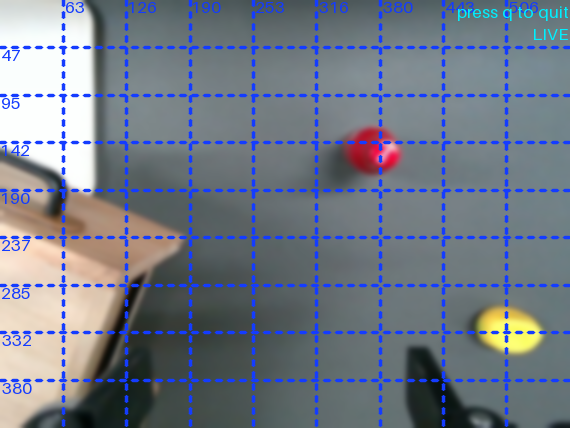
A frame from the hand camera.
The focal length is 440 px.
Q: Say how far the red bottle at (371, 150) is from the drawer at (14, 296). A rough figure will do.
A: 14 inches.
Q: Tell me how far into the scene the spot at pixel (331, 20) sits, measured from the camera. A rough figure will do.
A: 22 inches.
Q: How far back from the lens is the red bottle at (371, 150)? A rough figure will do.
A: 16 inches.
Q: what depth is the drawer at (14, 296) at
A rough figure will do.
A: 16 inches.
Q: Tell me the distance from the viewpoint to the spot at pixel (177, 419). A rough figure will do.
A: 26 inches.
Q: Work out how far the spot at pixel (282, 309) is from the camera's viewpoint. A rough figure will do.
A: 24 inches.
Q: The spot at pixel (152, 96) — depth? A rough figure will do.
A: 23 inches.
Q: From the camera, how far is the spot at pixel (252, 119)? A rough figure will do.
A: 23 inches.
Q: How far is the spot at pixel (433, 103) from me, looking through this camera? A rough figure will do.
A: 22 inches.
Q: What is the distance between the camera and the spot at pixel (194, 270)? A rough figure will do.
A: 24 inches.
